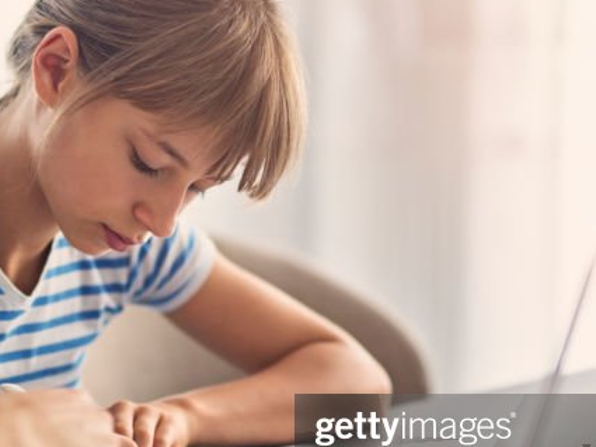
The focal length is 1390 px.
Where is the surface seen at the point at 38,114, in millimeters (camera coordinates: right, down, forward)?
(-261, -111, 1391)

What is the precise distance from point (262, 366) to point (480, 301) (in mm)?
1762

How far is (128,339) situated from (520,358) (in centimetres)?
168

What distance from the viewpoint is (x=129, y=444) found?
1.16 metres

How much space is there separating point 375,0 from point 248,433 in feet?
6.88

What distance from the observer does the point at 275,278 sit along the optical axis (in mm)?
2014

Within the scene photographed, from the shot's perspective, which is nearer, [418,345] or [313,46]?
[418,345]

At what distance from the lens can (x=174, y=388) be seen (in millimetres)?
1922

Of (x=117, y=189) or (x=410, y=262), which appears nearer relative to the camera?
(x=117, y=189)

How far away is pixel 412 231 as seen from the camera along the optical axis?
11.1 feet

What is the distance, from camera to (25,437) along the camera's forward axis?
2.69ft

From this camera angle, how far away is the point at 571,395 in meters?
1.57

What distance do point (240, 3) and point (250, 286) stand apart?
0.43m

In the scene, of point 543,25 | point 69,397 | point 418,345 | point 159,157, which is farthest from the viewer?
point 543,25

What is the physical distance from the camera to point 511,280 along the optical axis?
3.33 m

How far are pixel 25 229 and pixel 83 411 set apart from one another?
52 centimetres

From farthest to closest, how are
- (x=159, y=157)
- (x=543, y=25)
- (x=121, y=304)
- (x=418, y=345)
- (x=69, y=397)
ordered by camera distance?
(x=543, y=25)
(x=418, y=345)
(x=121, y=304)
(x=159, y=157)
(x=69, y=397)

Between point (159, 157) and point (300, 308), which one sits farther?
point (300, 308)

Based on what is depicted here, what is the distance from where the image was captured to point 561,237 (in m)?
3.28

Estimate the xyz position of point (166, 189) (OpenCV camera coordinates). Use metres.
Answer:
(-0.13, -0.03, 1.34)

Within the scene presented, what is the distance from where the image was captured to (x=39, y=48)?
1370mm

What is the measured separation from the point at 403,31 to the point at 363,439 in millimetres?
2026

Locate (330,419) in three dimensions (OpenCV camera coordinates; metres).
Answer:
(0.03, 0.21, 1.50)
